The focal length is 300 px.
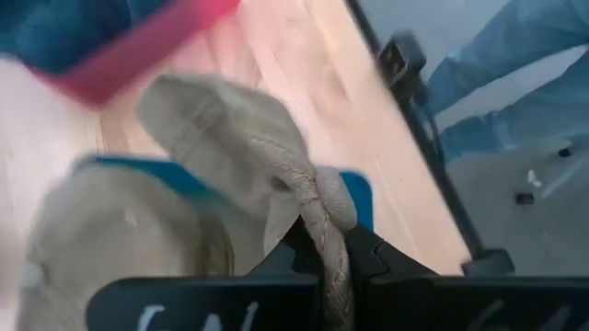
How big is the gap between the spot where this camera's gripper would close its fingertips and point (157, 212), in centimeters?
16.2

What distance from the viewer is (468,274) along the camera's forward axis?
328 mm

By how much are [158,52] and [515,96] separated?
169.8cm

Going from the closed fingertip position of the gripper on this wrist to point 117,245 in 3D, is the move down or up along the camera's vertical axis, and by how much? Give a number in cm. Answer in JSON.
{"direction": "down", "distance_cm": 3.7}

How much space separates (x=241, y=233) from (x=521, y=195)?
1.463 metres

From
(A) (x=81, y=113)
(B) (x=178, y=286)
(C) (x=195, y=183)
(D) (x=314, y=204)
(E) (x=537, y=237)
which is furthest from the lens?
(E) (x=537, y=237)

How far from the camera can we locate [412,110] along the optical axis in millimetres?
372

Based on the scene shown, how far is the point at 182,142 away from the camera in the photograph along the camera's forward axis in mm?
144

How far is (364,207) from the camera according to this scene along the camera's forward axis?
0.269 m

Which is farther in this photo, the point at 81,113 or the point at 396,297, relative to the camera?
the point at 81,113

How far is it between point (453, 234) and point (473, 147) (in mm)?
872

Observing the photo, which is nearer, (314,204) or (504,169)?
(314,204)

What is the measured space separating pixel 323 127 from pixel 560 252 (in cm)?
148.2

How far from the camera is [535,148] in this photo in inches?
54.73

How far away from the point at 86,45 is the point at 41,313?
222mm

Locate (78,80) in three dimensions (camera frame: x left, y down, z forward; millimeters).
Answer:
(204, -82, 275)

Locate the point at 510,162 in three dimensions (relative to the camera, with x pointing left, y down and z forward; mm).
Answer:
(-980, -27, 1355)

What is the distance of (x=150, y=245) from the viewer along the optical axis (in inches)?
8.37

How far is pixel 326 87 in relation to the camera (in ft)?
1.226

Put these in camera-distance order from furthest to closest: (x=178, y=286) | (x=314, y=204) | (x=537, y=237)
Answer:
(x=537, y=237), (x=314, y=204), (x=178, y=286)

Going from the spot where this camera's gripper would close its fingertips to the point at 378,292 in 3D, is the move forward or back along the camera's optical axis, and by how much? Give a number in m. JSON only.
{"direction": "back", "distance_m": 0.055}

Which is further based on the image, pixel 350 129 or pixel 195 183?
pixel 350 129

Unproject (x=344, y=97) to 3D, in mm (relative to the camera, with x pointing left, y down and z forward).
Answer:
(-60, -88, 373)

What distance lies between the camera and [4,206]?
28.6cm

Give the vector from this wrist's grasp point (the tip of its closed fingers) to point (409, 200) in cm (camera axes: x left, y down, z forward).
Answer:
(-12.1, 1.9, 23.6)

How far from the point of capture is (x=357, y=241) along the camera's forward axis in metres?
0.075

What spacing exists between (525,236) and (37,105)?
162.0 centimetres
